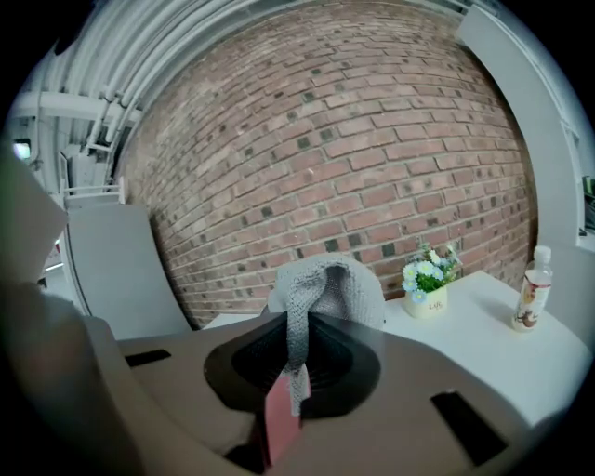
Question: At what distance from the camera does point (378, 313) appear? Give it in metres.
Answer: 0.088 metres.

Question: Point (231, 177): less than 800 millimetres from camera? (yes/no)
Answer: Yes.

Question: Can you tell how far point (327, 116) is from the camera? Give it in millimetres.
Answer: 369 millimetres.

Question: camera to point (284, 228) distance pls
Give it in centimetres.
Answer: 48.3 centimetres.

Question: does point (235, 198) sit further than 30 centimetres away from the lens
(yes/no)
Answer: Yes.

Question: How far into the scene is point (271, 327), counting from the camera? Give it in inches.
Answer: 3.0 inches.

